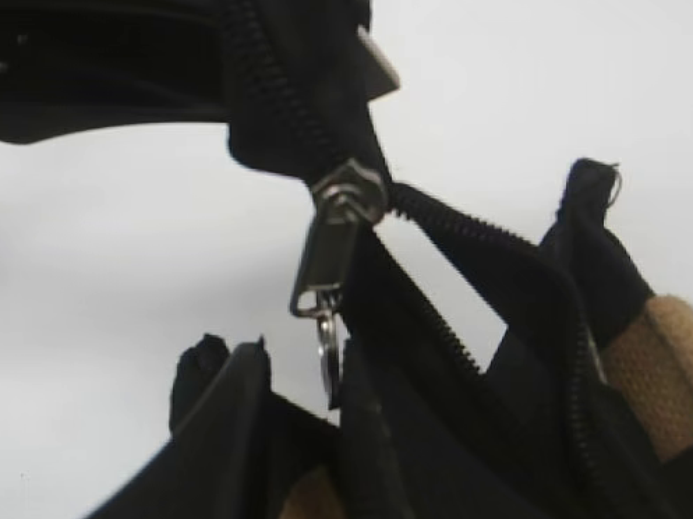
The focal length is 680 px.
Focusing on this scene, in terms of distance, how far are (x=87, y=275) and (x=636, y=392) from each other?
0.304m

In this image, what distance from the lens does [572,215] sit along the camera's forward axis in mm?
136

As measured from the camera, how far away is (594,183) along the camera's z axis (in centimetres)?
13.9

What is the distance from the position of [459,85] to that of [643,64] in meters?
0.102

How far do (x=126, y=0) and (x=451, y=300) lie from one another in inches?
9.33

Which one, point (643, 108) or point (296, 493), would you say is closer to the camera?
point (296, 493)

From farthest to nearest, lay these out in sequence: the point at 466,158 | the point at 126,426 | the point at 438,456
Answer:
the point at 466,158 > the point at 126,426 > the point at 438,456

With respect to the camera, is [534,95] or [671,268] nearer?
[671,268]

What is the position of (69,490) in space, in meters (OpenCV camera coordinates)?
(-0.123, 0.102, 0.300)

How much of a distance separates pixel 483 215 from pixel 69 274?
0.223 metres

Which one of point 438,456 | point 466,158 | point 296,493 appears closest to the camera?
point 438,456

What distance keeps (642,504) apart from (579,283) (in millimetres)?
43

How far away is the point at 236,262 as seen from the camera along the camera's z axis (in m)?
0.357

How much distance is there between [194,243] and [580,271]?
265 millimetres

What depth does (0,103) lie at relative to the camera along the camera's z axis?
12.4cm

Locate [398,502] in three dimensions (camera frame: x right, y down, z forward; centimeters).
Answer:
(0.5, 2.6, 7.4)

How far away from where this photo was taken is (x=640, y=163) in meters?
0.360

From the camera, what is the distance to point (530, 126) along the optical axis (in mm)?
384

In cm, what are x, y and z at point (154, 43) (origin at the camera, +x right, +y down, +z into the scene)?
(-3.5, -3.9, 12.4)

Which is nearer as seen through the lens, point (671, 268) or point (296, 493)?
point (296, 493)

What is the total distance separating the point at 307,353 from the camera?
32.2 cm

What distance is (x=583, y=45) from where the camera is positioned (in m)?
0.414

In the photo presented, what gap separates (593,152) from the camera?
1.205 ft
